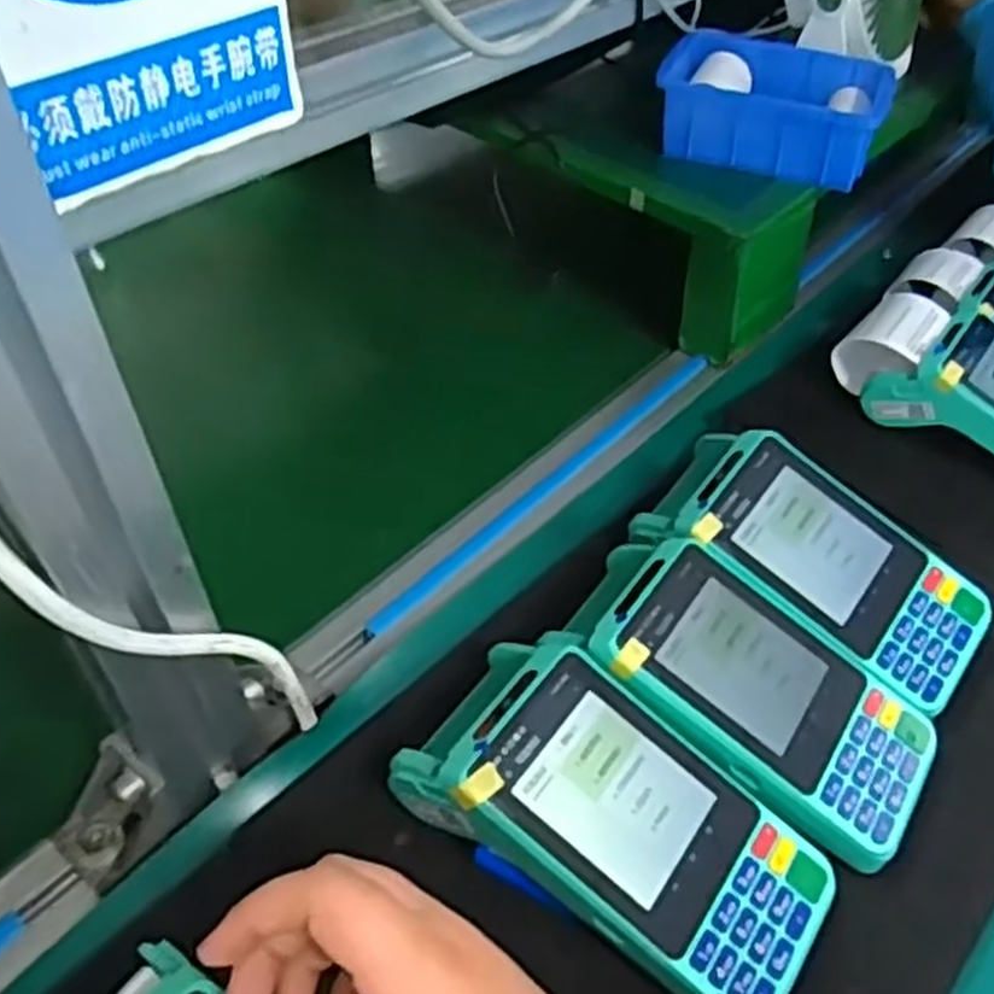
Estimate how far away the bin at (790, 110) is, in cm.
64.4
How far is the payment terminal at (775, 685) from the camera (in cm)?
41.8
